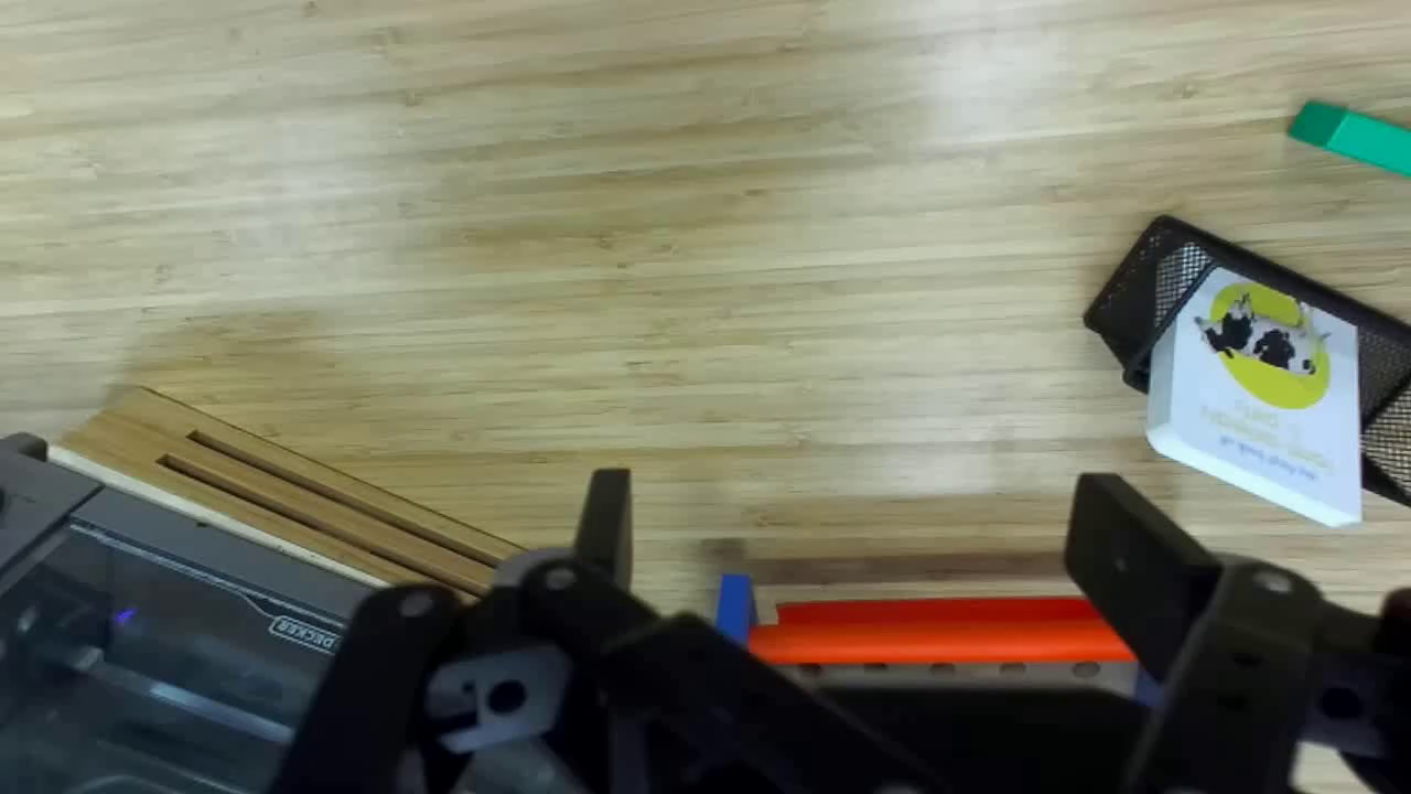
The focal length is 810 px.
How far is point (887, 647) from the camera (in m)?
0.408
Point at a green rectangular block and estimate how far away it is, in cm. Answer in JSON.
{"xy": [1339, 130], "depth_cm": 31.5}
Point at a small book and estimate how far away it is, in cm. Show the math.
Pixel: (1251, 398)
Endpoints: (1156, 345), (1359, 433)
Span in the image = sqrt((1359 - 1156)^2 + (433 - 345)^2) = 221 px
Real span ≈ 9.4 cm
Distance from the camera = focal length * real span / span in the image = 810 * 9.4 / 221 = 34.5 cm
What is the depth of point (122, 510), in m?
0.417
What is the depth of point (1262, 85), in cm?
33.6
